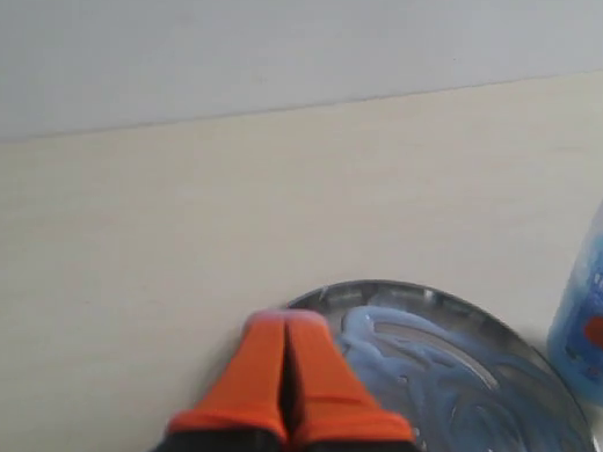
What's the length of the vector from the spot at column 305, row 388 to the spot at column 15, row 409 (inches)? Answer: 14.6
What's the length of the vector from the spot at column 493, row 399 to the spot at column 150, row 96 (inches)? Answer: 17.0
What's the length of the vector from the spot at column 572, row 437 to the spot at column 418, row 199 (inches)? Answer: 9.8
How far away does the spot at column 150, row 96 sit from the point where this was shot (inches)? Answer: 23.5
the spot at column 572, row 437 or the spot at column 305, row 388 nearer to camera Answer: spot at column 305, row 388
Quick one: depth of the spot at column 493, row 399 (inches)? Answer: 16.8
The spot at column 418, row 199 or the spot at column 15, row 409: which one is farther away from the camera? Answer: spot at column 418, row 199
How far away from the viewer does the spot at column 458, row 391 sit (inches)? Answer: 16.9
